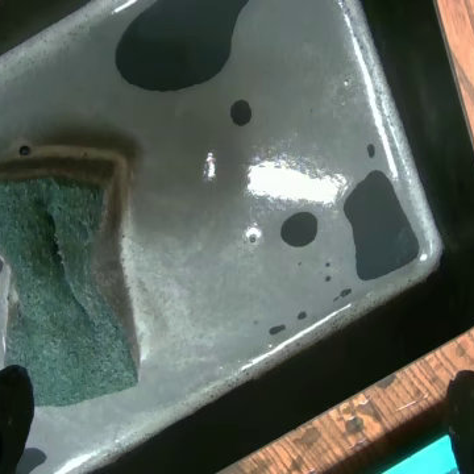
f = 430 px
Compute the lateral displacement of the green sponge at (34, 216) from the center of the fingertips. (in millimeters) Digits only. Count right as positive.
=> -65
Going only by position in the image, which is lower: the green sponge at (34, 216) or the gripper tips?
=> the gripper tips
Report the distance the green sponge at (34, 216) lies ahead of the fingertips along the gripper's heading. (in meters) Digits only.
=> 0.055
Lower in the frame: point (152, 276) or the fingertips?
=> the fingertips
